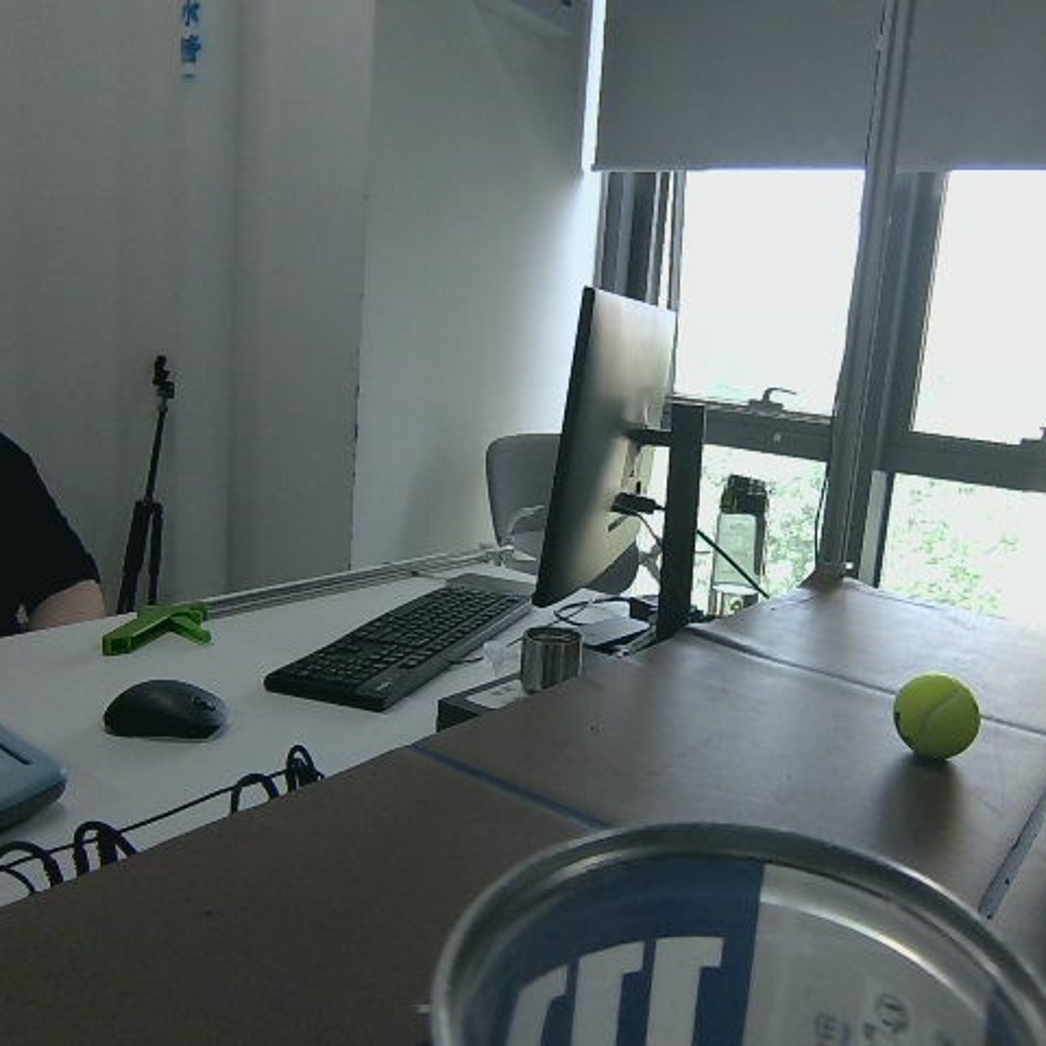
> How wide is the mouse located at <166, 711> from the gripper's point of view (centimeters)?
I'd put it at 5.7 cm.
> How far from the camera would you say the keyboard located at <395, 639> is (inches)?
The depth is 48.4 in.
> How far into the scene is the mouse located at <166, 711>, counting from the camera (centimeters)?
95.0 cm or so.
